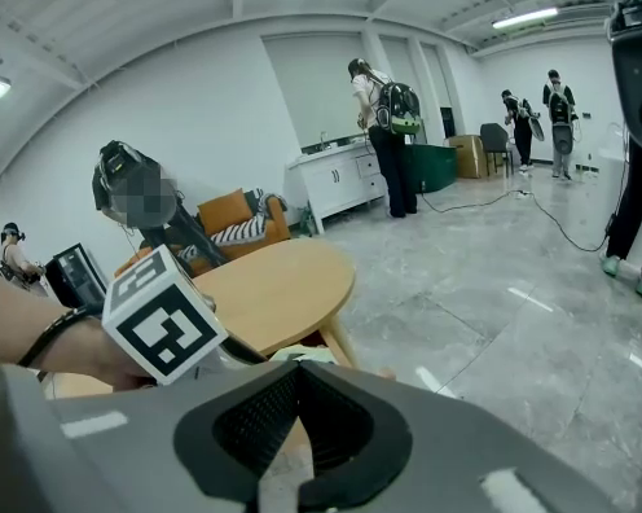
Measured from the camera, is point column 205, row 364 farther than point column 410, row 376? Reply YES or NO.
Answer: NO
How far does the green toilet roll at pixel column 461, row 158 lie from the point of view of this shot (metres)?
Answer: green toilet roll not found
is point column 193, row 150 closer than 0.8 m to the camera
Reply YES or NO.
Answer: NO
